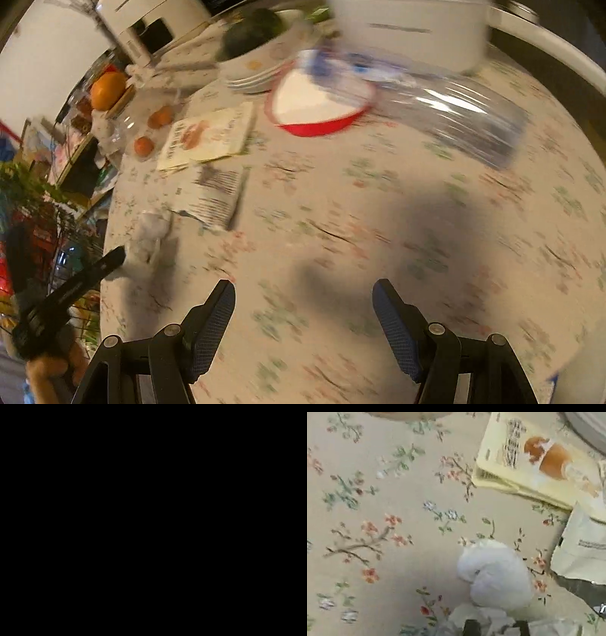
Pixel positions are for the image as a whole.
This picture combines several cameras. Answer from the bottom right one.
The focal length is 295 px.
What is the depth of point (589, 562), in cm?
20.5
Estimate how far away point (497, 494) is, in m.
0.240
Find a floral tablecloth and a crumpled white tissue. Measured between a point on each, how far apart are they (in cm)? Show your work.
Floral tablecloth: pixel (340, 553), depth ≈ 17.3 cm
Crumpled white tissue: pixel (492, 580), depth ≈ 17.2 cm
Difference across the image ≈ 10.0 cm
Depth difference = 17.3 - 17.2 = 0.1 cm
Straight-line distance = sqrt(difference across the image^2 + depth difference^2) = sqrt(10.0^2 + 0.1^2) = 10.0 cm
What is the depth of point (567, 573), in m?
0.202
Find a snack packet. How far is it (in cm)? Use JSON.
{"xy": [541, 460], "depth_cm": 24.9}
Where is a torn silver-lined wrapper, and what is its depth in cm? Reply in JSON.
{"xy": [596, 566], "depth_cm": 20.3}
